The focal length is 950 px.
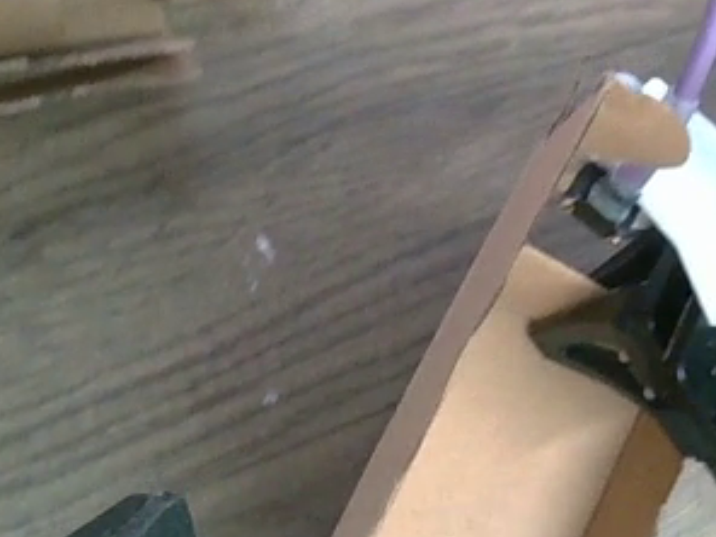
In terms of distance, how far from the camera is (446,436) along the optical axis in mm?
383

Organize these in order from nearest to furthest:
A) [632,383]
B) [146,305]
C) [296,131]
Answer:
[632,383], [146,305], [296,131]

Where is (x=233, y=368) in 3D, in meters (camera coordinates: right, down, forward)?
(-0.049, 0.040, 0.401)

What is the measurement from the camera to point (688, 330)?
296mm

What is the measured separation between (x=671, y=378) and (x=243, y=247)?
0.196m

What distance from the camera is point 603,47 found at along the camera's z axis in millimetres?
476

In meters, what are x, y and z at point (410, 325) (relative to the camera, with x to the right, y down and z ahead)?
(0.023, 0.024, 0.418)

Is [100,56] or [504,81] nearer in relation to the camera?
[100,56]

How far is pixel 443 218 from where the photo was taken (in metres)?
0.435

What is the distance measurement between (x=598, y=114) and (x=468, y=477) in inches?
7.58

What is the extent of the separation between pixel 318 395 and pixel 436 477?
0.060 m

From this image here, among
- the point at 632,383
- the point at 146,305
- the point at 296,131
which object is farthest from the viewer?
the point at 296,131

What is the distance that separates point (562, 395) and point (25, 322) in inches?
8.39

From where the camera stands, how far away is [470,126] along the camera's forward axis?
0.450m

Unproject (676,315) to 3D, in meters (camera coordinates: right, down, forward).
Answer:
(0.109, 0.017, 0.314)

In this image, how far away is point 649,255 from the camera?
0.339m

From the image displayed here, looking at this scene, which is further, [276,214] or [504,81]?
[504,81]

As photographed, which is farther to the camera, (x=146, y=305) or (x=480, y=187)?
(x=480, y=187)

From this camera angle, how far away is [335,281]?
1.371ft

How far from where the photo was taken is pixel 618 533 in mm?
356

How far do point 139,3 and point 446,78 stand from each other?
0.142 meters

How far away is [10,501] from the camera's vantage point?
14.79 inches

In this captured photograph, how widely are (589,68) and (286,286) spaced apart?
0.629 feet
